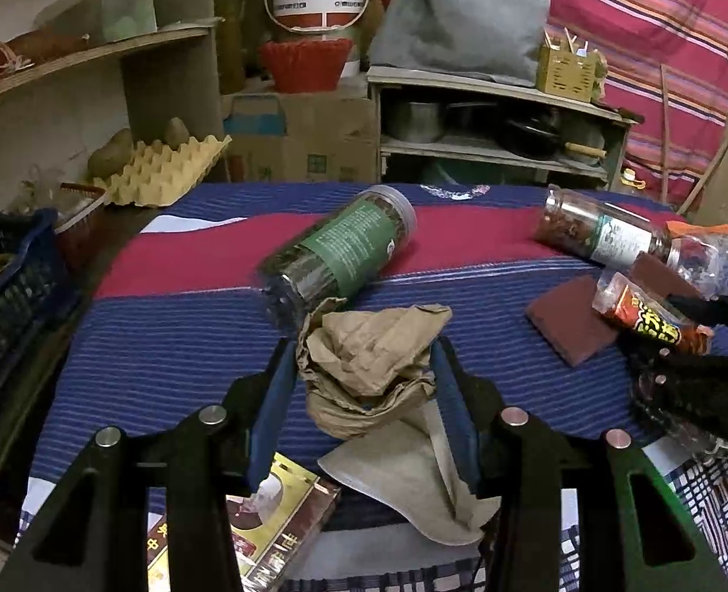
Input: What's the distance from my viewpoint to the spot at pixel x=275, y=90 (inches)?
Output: 29.4 in.
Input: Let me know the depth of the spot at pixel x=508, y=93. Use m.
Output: 0.736 m.
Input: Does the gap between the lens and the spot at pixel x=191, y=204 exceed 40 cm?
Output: No.
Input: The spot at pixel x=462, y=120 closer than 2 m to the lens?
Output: Yes.
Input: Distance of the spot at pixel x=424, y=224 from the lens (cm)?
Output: 33.6 cm.
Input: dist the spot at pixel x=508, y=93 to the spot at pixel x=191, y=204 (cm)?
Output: 77.6 cm.
